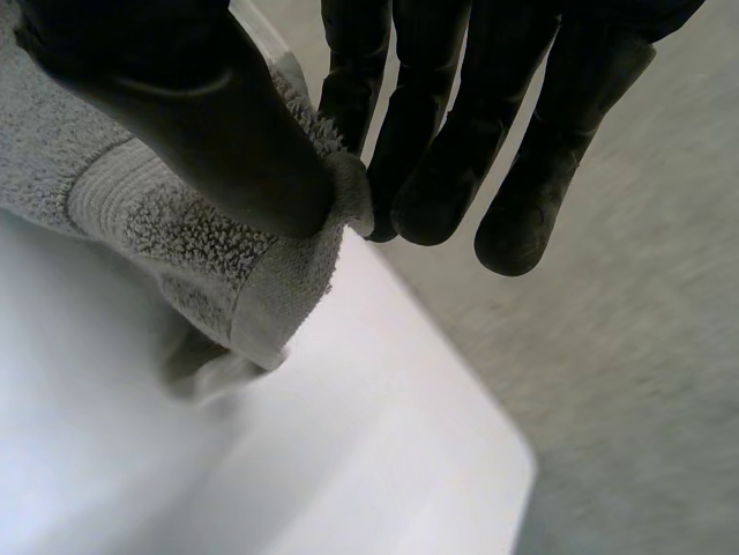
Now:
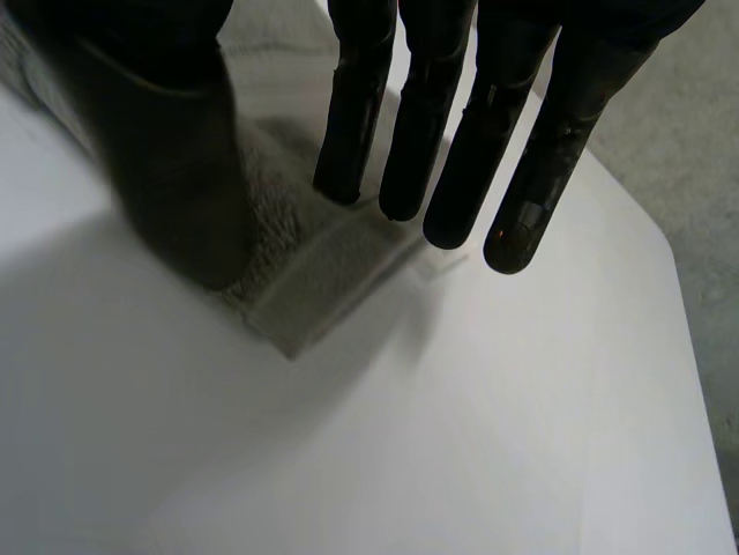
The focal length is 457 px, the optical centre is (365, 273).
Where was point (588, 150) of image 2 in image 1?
[475, 382]
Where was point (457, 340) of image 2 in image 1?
out of view
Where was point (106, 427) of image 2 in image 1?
out of view
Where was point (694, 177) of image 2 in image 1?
[552, 416]
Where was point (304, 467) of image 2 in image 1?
out of view
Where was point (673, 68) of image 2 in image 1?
[531, 335]
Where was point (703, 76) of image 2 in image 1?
[551, 345]
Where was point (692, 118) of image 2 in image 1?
[546, 373]
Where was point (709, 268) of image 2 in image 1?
[571, 492]
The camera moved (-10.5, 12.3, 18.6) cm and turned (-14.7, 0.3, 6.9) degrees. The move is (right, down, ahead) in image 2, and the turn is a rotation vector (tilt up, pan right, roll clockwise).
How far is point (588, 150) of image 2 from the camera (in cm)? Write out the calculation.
Match in image 1: (475, 382)
Lens distortion: small
With the camera's turn undone = (475, 382) rotated by (14.7, -0.3, -6.9) degrees = (475, 250)
Parallax in x = 475 - 588 = -113 px
Pixels from centre = 475 - 365 = 110 px
Depth = (focal length * move right - pixels from centre * move ahead) / parallax = (457 * (-10.5) - 110 * 18.6) / (-113) = (-4798.5 - 2046) / (-113) = -6844.5 / (-113) = 60.6 cm
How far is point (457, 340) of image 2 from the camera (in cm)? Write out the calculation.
Match in image 1: out of view, so can't triangulate
Depth: about 19.6 cm
